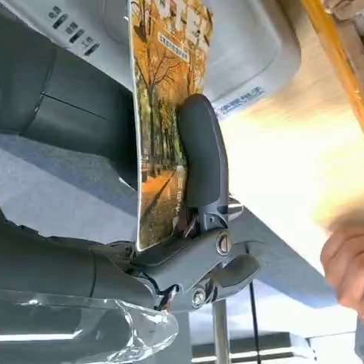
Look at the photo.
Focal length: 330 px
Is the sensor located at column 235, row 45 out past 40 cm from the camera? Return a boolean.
False

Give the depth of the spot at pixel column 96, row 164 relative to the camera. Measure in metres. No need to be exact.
Roughly 1.42 m from the viewpoint.

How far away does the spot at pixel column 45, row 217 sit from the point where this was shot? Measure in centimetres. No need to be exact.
Approximately 183 cm.

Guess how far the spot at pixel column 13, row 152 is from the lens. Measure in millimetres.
Around 1365 mm.

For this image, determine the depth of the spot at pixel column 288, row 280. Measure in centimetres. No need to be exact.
Maybe 284 cm.

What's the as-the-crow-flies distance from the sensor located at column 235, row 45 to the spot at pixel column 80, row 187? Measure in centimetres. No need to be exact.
It's about 153 cm.

